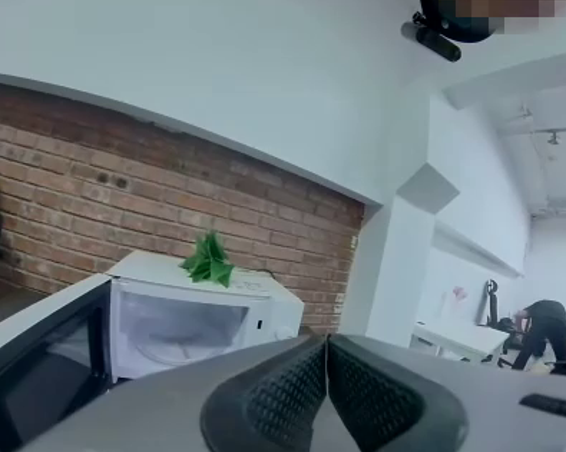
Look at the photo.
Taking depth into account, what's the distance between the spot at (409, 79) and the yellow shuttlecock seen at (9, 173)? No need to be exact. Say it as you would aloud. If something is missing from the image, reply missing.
missing
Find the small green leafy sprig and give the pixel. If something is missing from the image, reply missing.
(208, 258)
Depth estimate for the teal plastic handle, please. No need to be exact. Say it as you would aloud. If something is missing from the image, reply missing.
missing
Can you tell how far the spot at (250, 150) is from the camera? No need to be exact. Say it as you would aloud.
seventy-five centimetres
